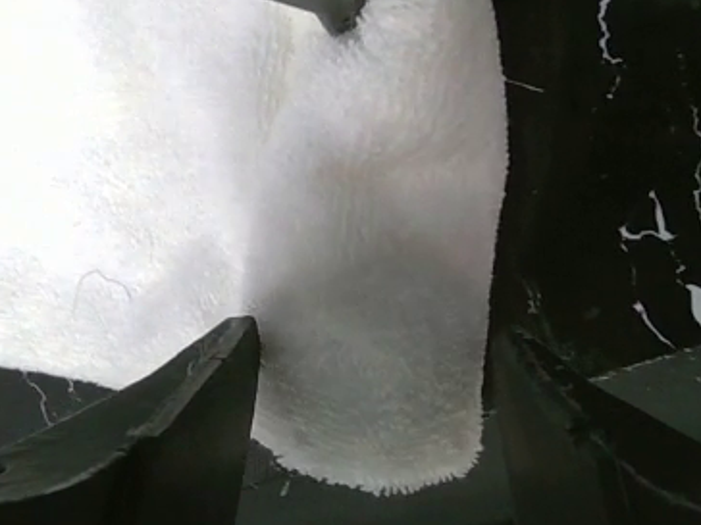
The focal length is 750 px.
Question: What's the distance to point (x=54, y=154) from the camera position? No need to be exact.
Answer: 8 inches

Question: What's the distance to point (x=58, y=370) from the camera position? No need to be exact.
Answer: 8 inches

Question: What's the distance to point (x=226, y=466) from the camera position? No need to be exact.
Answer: 5 inches

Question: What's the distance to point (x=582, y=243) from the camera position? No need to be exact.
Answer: 6 inches

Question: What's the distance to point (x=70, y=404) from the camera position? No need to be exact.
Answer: 9 inches

